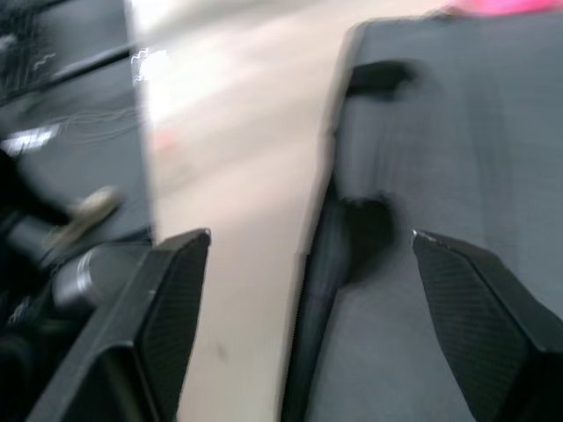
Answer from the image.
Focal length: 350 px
(1) Could you estimate how far the spot at (181, 122) is from the camera?
A) 66 cm B) 15 cm C) 7 cm D) 31 cm
Solution: D
(2) Could you estimate how far the spot at (452, 251) is from the camera?
A) 3 cm B) 8 cm C) 5 cm D) 2 cm
Solution: B
(3) Could you estimate how far the spot at (130, 293) is from the camera?
A) 7 cm B) 2 cm C) 4 cm
Solution: A
(4) Could you estimate how far the spot at (493, 147) is from the camera?
A) 30 cm B) 20 cm
Solution: B
